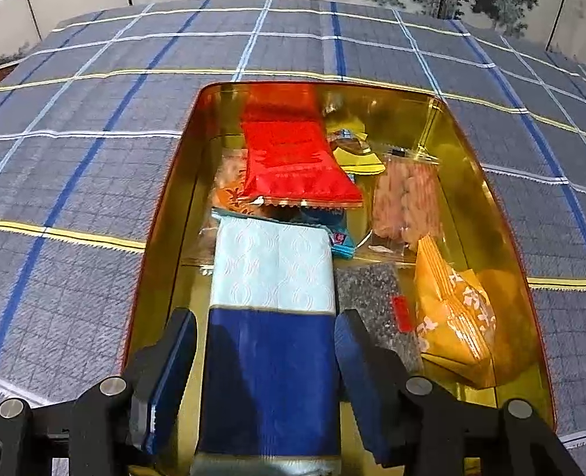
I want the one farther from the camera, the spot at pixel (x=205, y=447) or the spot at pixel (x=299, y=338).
The spot at pixel (x=299, y=338)
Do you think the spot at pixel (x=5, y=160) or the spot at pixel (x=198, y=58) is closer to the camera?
The spot at pixel (x=5, y=160)
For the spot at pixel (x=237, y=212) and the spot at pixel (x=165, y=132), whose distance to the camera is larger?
The spot at pixel (x=165, y=132)
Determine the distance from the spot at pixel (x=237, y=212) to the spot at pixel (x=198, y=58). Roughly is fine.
27 cm
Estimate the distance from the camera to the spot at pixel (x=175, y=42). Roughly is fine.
38 cm
